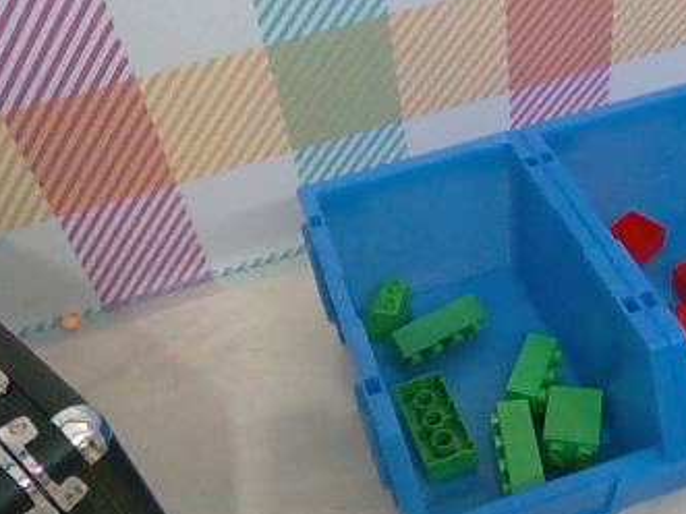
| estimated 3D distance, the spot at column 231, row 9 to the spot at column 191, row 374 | 25 cm |
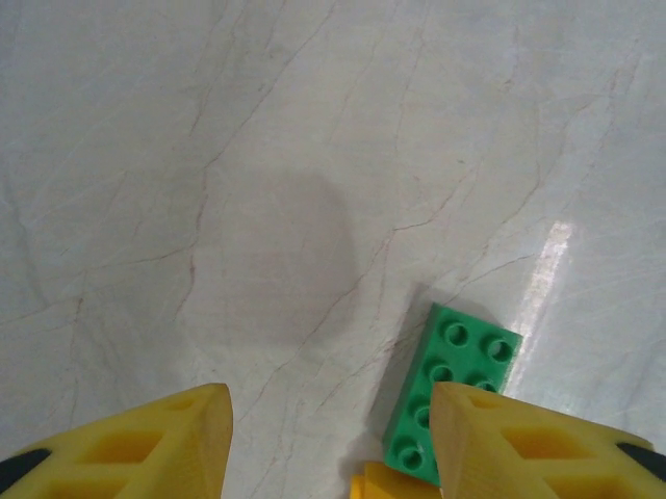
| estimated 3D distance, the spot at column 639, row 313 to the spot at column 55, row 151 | 26 cm |
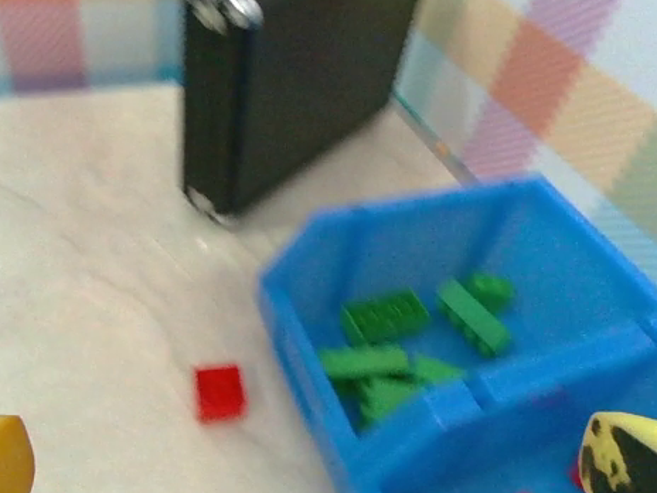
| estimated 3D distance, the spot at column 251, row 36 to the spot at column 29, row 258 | 26 cm |
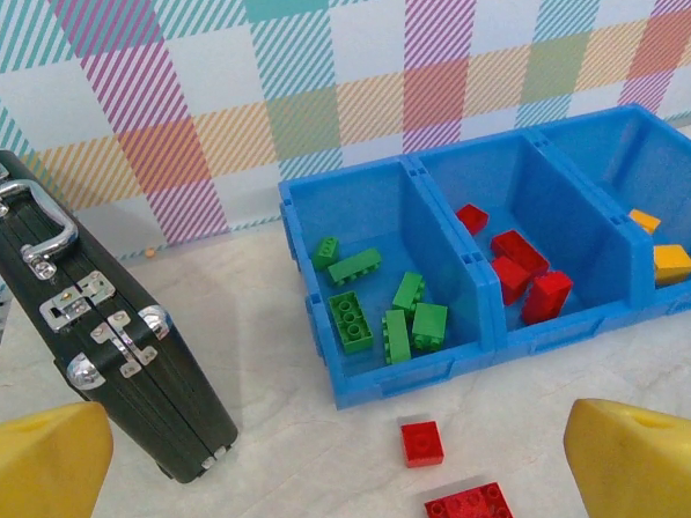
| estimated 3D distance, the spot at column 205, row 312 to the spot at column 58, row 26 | 33 cm |
